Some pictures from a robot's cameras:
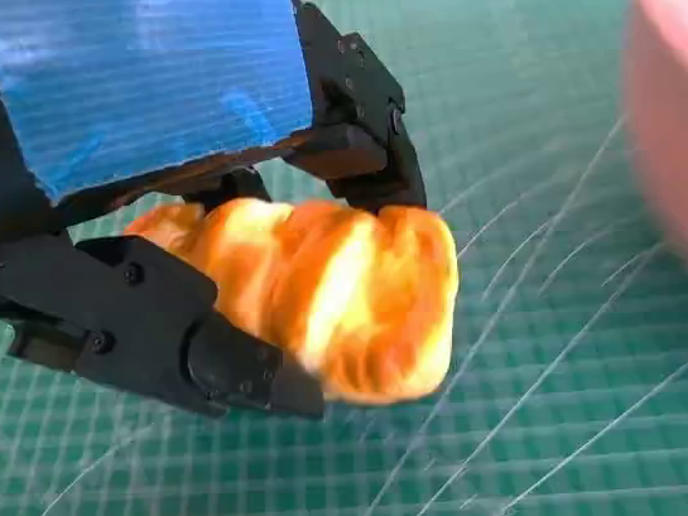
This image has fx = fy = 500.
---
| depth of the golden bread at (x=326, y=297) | 4.9in. |
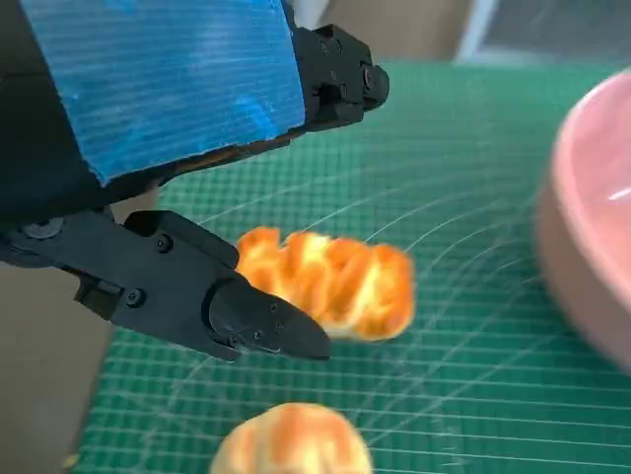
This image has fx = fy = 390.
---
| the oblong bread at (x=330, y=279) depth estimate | 8.7in. |
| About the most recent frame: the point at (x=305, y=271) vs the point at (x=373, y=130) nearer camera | The point at (x=305, y=271). |
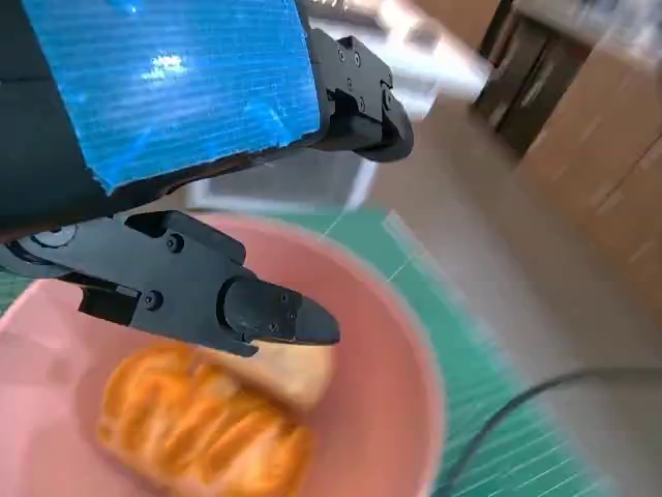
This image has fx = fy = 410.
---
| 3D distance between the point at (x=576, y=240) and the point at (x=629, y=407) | 41.5in. |
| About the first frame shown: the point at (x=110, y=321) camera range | 3.0in. |
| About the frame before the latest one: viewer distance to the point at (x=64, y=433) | 8.8in. |
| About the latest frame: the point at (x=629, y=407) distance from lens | 56.0in. |
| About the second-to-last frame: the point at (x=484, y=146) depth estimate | 12.6in. |
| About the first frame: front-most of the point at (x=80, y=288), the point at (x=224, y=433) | The point at (x=80, y=288). |
